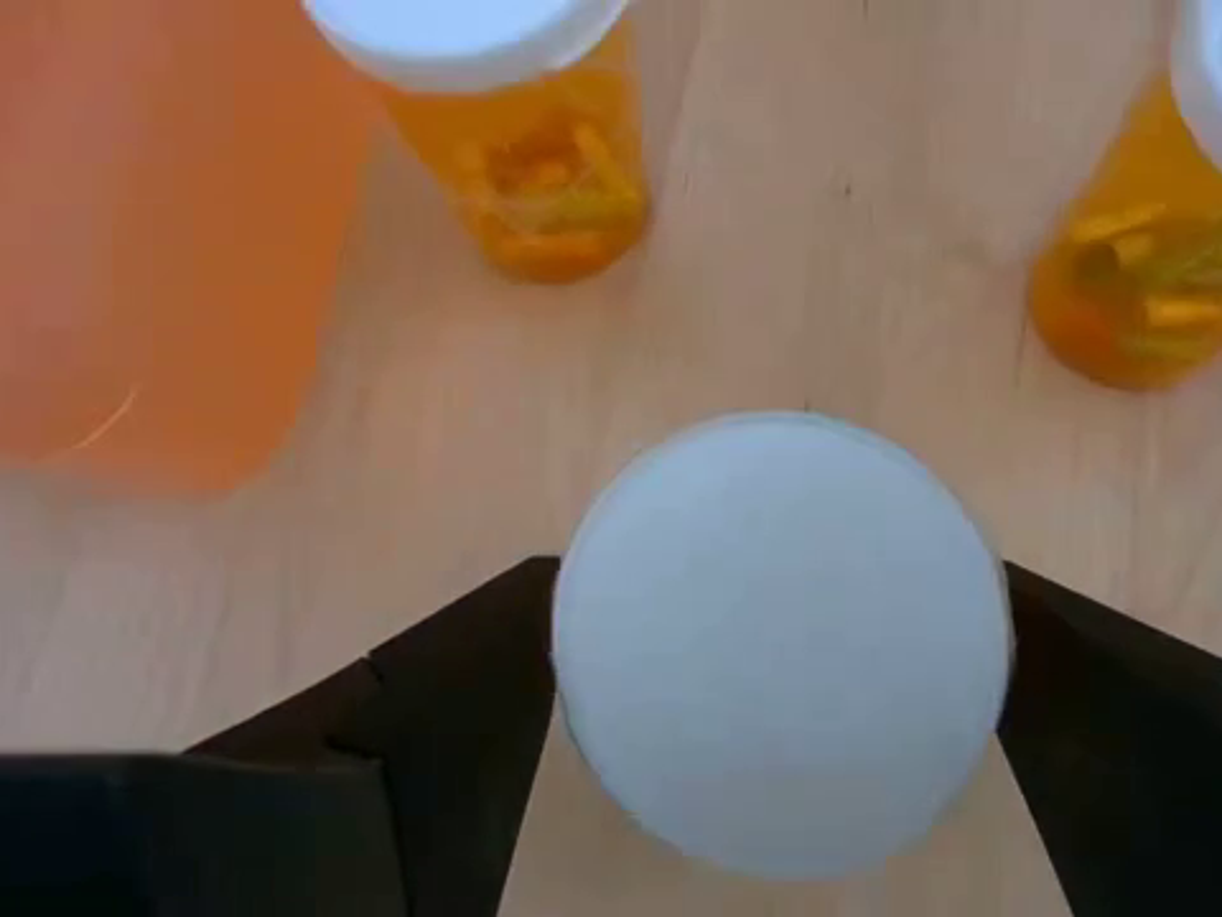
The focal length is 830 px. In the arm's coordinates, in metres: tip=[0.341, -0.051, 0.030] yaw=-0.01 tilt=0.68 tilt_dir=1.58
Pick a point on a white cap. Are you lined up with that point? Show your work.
White cap: pixel (607, 635)
Spot straight below the gripper: (765, 610)
Gap right in the image ≈ -0.017 m
Gap up in the image ≈ -0.007 m
Image right, in the arm's axes = (cos(yaw), sin(yaw)) = (cos(-0.01), sin(-0.01)) = (1.000, -0.010)
Image up, in the arm's axes = (-sin(yaw), cos(yaw)) = (0.010, 1.000)
Move = gap right × image right + gap up × image up = -0.017 × (1.000, -0.010) + (-0.007) × (0.010, 1.000) = (-0.017, -0.007) m
New position = tip + move = (0.341, -0.051) + (-0.017, -0.007) = (0.324, -0.058) m
Length of the move = √((-0.017)² + (-0.007)²) = 0.018 m
Lined up (within 0.02 m)? 0.018 < 0.02, so yes
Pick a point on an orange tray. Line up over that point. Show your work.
Orange tray: pixel (75, 230)
Spot straight below the gripper: (765, 610)
Gap right in the image ≈ -0.139 m
Gap up in the image ≈ 0.085 m
Image right, in the arm's axes = (cos(yaw), sin(yaw)) = (cos(-0.01), sin(-0.01)) = (1.000, -0.010)
Image up, in the arm's axes = (-sin(yaw), cos(yaw)) = (0.010, 1.000)
Move = gap right × image right + gap up × image up = -0.139 × (1.000, -0.010) + 0.085 × (0.010, 1.000) = (-0.138, 0.086) m
New position = tip + move = (0.341, -0.051) + (-0.138, 0.086) = (0.203, 0.035) m
Length of the move = √((-0.138)² + 0.086²) = 0.163 m
Lined up already (within 0.02 m)? 0.163 ≥ 0.02, so no
